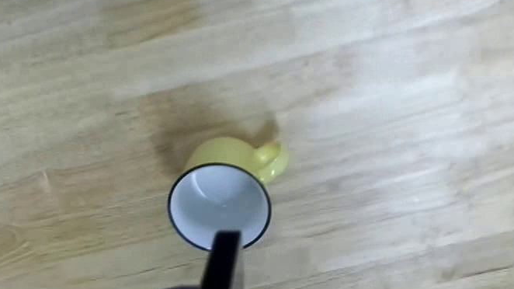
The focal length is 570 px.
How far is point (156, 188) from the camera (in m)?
0.62
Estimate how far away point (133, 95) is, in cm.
57.1
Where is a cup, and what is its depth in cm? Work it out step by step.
Position in the image: (217, 196)
Edge pixels: (207, 249), (239, 140)
Size in pixels = √((239 − 207)² + (249 − 140)²) = 114 px
True size ≈ 11.2 cm
Distance from the camera = focal length × true size ÷ size in pixels = 570 × 11.2 ÷ 114 = 56.0 cm
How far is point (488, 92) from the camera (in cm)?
57.6
